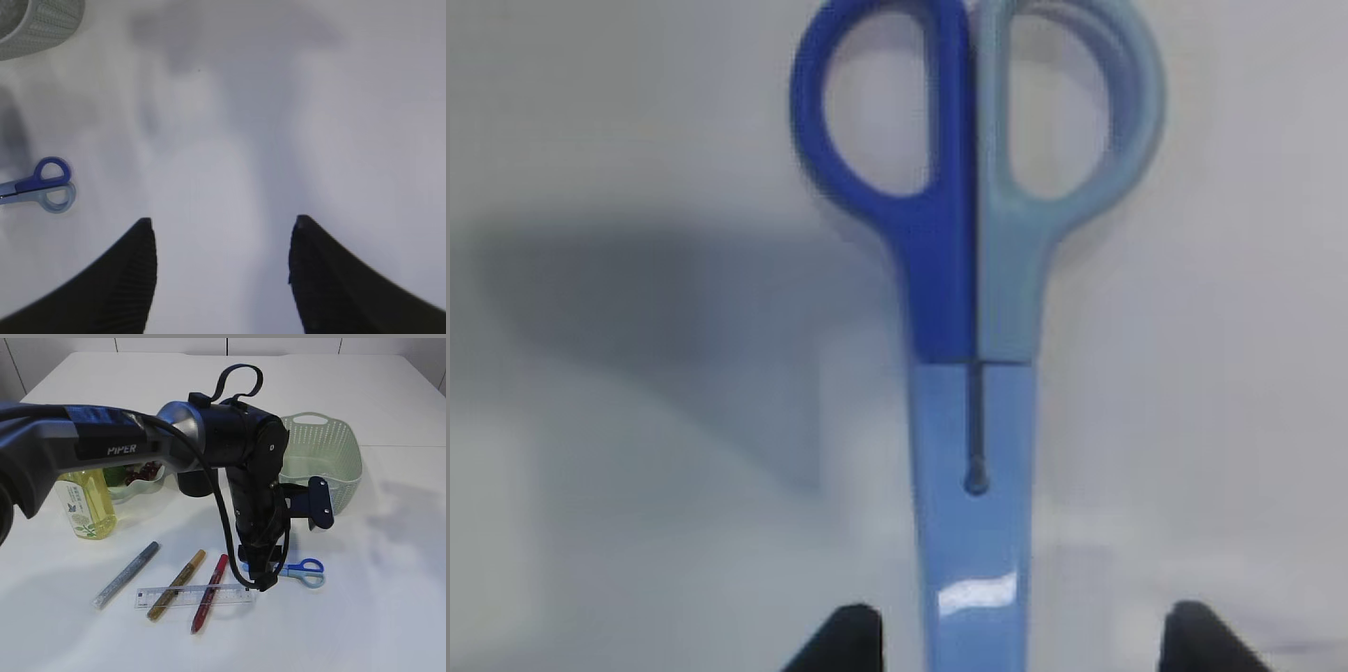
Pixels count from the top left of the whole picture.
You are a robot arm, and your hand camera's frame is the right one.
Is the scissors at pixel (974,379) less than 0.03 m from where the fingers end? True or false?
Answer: False.
